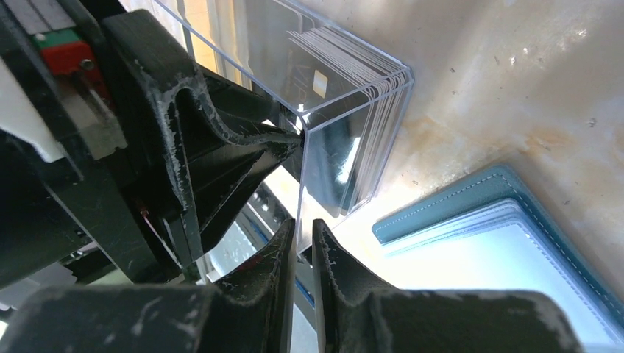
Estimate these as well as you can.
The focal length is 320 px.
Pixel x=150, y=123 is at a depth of 7.3 centimeters.
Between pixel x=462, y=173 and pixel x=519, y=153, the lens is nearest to pixel x=519, y=153.
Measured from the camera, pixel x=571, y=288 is 11.2 centimeters away.
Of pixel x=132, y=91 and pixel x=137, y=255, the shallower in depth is pixel x=132, y=91.
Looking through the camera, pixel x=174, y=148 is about 7.3 centimeters away.
